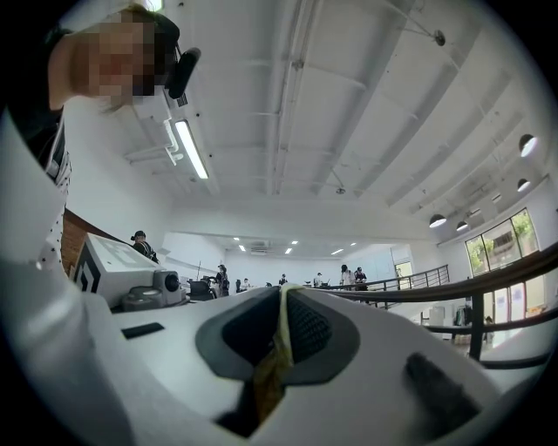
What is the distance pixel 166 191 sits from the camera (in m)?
2.580

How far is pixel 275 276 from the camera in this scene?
16.343ft

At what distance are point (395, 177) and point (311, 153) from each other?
2.585 metres

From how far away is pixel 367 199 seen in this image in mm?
3836

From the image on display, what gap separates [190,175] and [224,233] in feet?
4.887

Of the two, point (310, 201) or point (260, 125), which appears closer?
point (260, 125)

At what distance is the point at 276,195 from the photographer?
3543 mm

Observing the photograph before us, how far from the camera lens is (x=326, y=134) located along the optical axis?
7.125 feet

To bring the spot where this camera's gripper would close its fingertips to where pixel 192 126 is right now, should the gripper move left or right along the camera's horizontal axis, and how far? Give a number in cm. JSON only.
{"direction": "left", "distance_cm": 149.3}

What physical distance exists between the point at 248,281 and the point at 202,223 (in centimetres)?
300.9

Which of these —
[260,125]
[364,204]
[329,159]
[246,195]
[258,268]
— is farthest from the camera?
[258,268]

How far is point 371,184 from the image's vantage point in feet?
10.377

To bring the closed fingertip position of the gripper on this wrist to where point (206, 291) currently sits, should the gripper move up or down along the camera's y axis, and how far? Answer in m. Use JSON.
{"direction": "down", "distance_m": 0.819}

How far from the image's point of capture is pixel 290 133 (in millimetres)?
1920

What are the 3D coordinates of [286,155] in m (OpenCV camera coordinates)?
(0.040, -1.264, 2.336)

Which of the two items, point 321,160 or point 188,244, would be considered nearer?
point 321,160

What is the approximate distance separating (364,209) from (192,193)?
5.225 m

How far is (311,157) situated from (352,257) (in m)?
4.759

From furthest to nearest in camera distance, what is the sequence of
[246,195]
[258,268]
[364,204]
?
[258,268], [364,204], [246,195]

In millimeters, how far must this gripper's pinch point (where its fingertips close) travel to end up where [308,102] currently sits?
2518

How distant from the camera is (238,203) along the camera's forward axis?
10.746ft

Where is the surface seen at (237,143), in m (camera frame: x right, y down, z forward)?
(-0.888, -1.490, 2.188)

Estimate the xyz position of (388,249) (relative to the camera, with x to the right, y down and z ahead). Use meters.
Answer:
(4.334, 1.172, 4.533)

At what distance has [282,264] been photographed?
204.24 inches

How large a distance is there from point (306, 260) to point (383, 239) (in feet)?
10.009

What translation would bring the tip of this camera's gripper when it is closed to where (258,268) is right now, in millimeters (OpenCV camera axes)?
(-1022, 1838, 4879)
